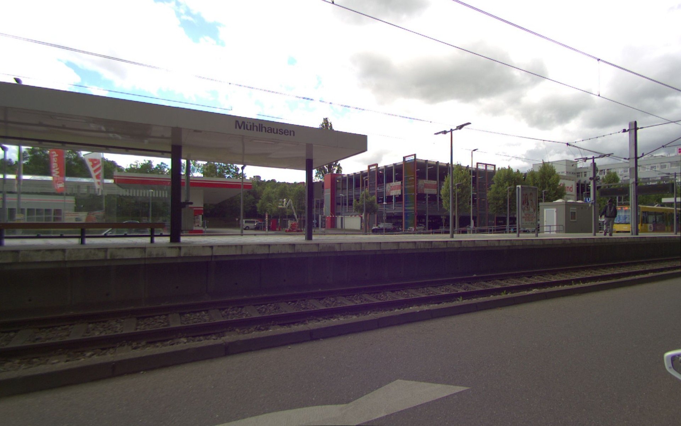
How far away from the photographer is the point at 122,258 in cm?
640

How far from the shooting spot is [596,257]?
15978 mm

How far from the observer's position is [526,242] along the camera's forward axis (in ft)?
40.8

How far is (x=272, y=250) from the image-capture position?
7.73 m

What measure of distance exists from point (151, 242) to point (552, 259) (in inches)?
567

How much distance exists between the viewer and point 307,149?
31.3ft

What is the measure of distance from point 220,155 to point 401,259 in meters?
6.24

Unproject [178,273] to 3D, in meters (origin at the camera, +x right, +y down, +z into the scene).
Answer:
(-3.51, 1.19, 7.47)

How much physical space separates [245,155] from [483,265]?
8.70 metres

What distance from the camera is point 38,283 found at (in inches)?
249

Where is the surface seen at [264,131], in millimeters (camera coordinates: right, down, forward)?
(-1825, -1863, 8085)

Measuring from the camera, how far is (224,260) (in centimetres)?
789

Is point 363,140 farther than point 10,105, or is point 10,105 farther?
point 363,140

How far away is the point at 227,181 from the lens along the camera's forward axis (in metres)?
37.6

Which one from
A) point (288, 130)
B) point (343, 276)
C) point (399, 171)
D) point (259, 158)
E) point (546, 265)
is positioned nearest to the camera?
point (288, 130)

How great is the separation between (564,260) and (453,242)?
722 cm

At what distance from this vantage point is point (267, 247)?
25.2 ft

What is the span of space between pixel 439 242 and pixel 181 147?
766 cm

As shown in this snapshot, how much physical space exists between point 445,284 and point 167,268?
6555mm

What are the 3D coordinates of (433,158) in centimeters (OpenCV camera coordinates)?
(1453, -874, 5583)

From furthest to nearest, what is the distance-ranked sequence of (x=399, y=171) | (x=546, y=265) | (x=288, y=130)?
1. (x=399, y=171)
2. (x=546, y=265)
3. (x=288, y=130)

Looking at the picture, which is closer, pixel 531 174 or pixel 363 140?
pixel 363 140

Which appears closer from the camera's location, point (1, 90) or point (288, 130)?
point (1, 90)
